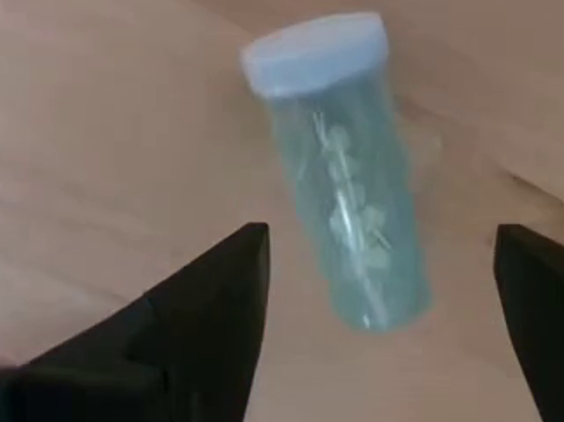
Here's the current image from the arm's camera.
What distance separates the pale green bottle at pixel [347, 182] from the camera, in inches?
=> The camera is 4.8 in from the pale green bottle at pixel [347, 182].
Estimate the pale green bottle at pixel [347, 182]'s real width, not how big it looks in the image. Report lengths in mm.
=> 28 mm, roughly.
